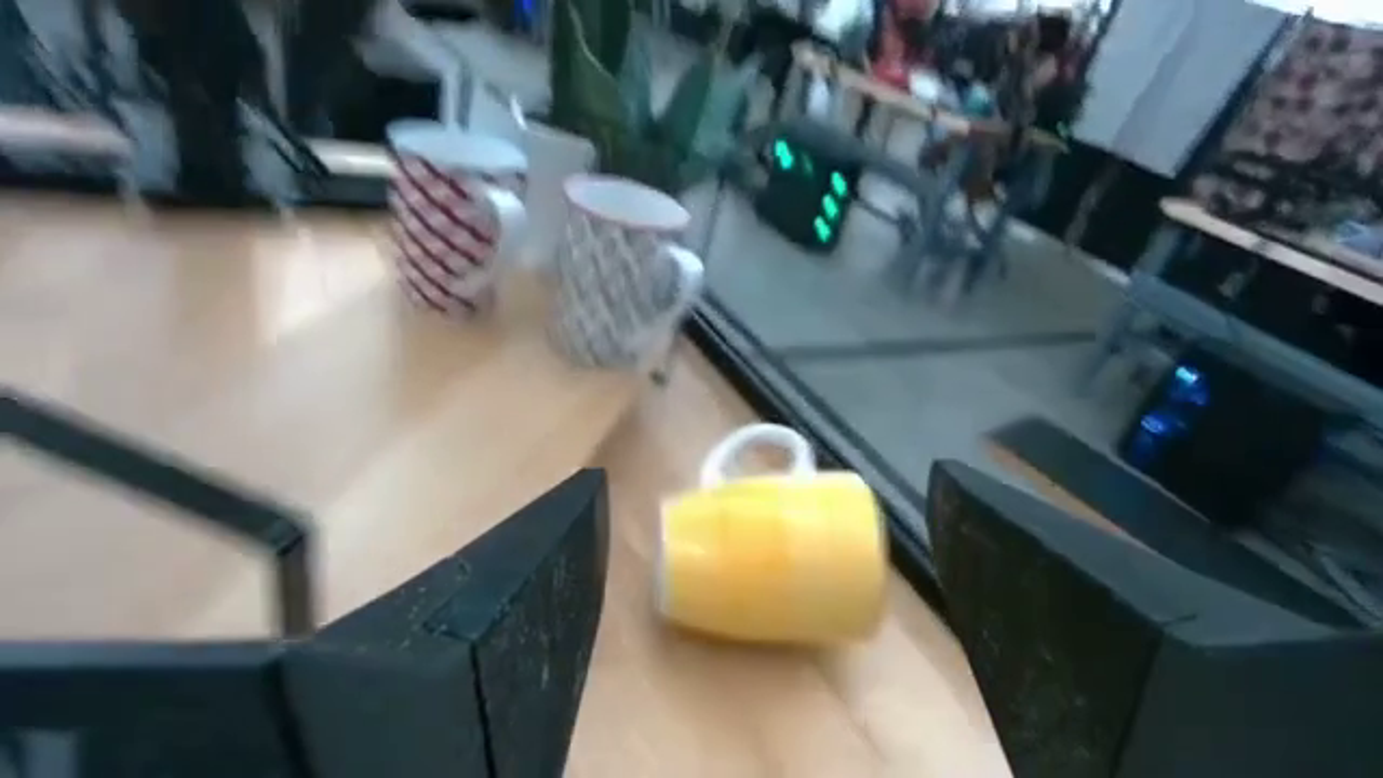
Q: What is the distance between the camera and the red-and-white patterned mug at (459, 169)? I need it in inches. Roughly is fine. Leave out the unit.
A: 16
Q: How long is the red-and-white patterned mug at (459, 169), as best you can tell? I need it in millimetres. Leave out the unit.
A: 120
